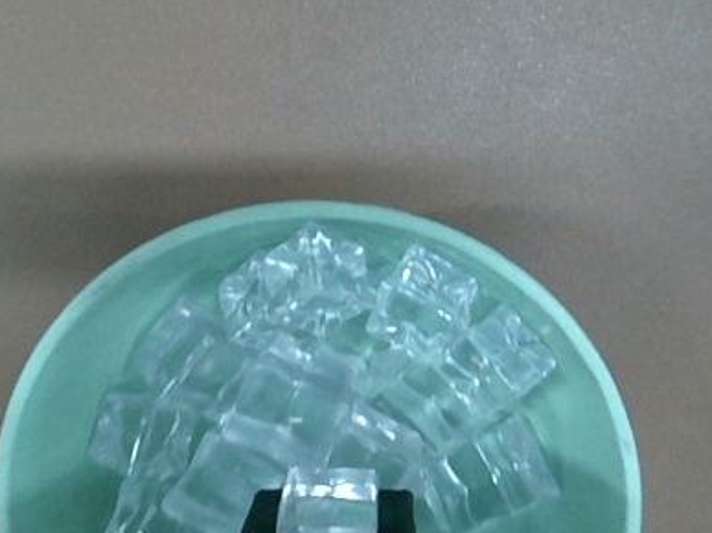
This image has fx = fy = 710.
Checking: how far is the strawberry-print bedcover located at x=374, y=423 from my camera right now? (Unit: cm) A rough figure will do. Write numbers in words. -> not in view
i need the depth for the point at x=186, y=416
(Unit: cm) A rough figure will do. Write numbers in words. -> seventeen centimetres
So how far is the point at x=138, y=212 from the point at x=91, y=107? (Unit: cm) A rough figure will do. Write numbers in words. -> three centimetres
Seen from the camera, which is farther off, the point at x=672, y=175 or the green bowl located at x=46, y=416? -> the point at x=672, y=175
